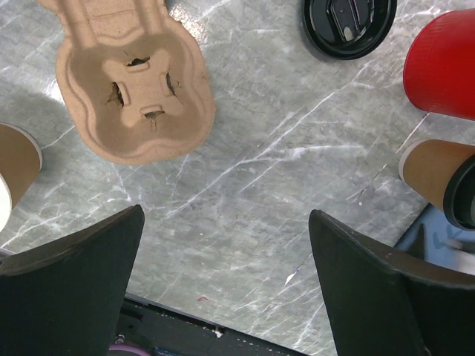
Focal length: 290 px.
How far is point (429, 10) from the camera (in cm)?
29.9
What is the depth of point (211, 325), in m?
0.421
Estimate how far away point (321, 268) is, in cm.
12.7
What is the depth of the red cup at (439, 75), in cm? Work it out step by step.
Real size ≈ 9.8 cm
Edges: (439, 16), (439, 113)
Apparent size = 113 − 16 = 97 px
Distance = focal length × real size / apparent size = 290 × 9.8 / 97 = 29.3 cm
